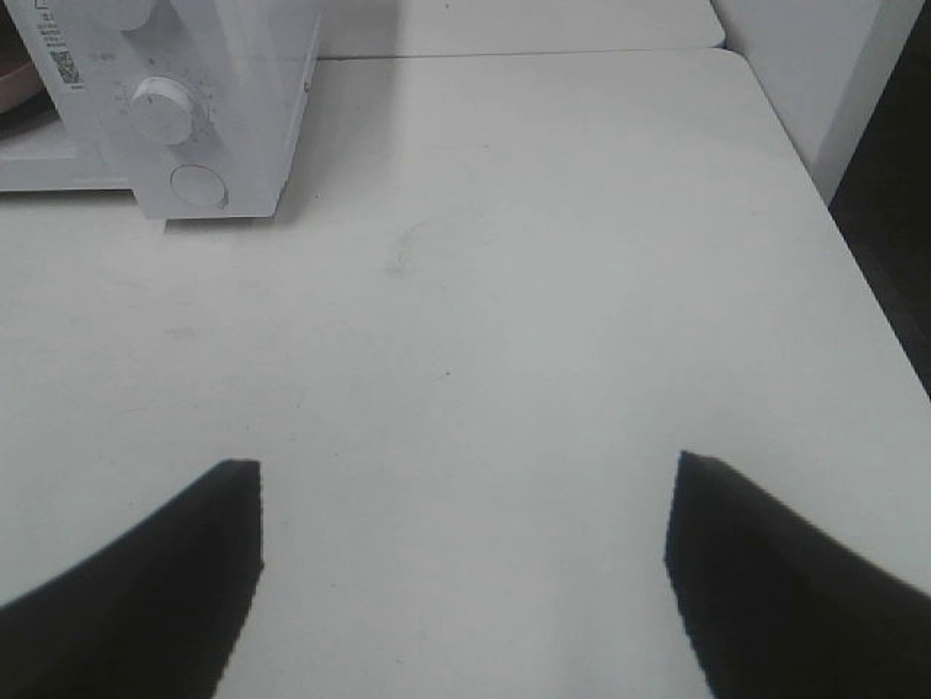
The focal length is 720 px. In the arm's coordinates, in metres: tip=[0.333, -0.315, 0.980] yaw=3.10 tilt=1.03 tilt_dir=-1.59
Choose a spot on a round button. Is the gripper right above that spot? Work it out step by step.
Round button: at (198, 185)
Spot straight below the gripper: below the picture
Error right in the picture ≈ -0.180 m
Error up in the picture ≈ 0.332 m
Picture right, in the arm's axes = (cos(yaw), sin(yaw)) = (cos(3.10), sin(3.10)) = (-0.999, 0.042)
Picture up, in the arm's axes = (-sin(yaw), cos(yaw)) = (-0.042, -0.999)
Move = error right × picture right + error up × picture up = -0.180 × (-0.999, 0.042) + 0.332 × (-0.042, -0.999) = (0.166, -0.339) m
New position = tip + move = (0.333, -0.315) + (0.166, -0.339) = (0.499, -0.654) m
Distance to move = √(0.166² + (-0.339)²) = 0.377 m
Lined up (within 0.02 m)? 0.377 ≥ 0.02, so no
